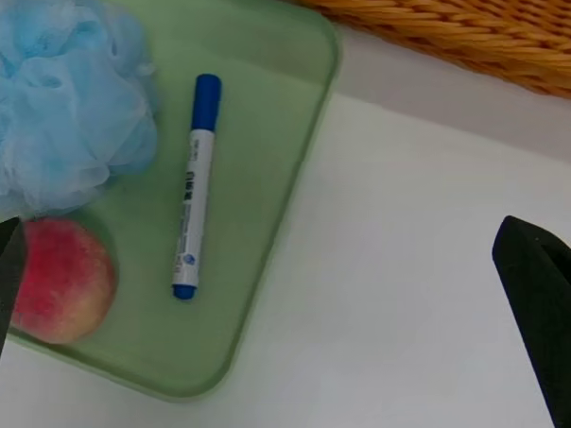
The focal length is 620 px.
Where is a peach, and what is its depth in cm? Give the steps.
Pixel: (68, 289)
Edges: (59, 343), (73, 222)
Apparent size = √((73 − 59)² + (343 − 222)²) = 122 px
Physical size ≈ 6.9 cm
Distance = focal length × physical size / apparent size = 620 × 6.9 / 122 = 35.1 cm
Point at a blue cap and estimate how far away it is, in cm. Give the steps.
Pixel: (206, 97)
Edges: (204, 129), (209, 74)
Apparent size = √((209 − 204)² + (129 − 74)²) = 55 px
Physical size ≈ 3.7 cm
Distance = focal length × physical size / apparent size = 620 × 3.7 / 55 = 41.7 cm
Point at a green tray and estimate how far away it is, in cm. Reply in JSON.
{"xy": [223, 31], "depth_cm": 41.8}
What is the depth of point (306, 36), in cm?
41.1
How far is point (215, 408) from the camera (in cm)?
37.8
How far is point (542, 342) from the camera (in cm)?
10.3
